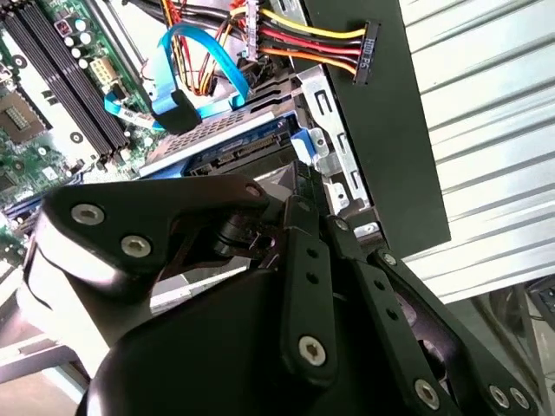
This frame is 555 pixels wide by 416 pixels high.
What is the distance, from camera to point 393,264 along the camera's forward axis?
4.71 inches

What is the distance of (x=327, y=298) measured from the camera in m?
0.080

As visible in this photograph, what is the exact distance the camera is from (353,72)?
14.1 centimetres

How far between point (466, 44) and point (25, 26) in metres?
0.373

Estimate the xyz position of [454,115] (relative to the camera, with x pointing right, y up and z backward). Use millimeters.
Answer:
(177, 90, -337)

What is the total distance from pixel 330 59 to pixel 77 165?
11.78 inches

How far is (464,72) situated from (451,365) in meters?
0.308

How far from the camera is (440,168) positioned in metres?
0.367

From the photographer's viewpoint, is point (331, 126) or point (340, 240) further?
point (331, 126)

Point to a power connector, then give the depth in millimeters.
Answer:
(364, 48), 133 millimeters

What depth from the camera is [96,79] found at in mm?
299

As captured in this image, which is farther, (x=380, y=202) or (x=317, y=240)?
(x=380, y=202)

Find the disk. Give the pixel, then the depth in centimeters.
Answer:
[229,147], 19.6 centimeters

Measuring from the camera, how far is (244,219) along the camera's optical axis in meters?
0.111

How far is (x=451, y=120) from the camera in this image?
0.340 m

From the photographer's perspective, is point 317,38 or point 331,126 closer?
point 317,38

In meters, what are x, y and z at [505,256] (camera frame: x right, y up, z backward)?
(0.287, -0.064, -0.426)

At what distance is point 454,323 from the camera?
0.100 m

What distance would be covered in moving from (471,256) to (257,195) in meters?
0.401
